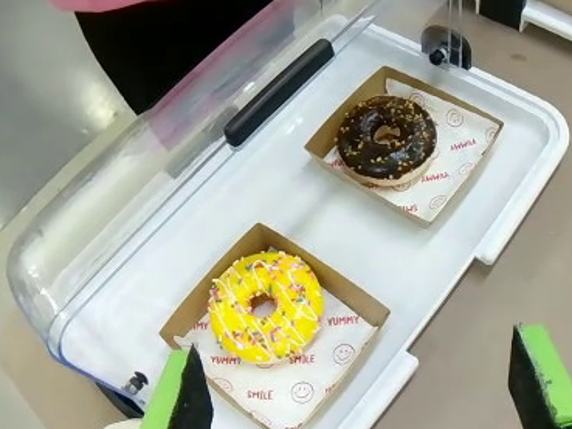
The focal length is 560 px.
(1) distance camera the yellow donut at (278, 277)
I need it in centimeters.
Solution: about 44.4 cm
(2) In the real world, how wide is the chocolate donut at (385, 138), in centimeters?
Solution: about 9.2 cm
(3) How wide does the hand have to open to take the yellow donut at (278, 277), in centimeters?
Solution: about 9.3 cm
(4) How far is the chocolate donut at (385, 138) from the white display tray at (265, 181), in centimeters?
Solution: about 12.0 cm
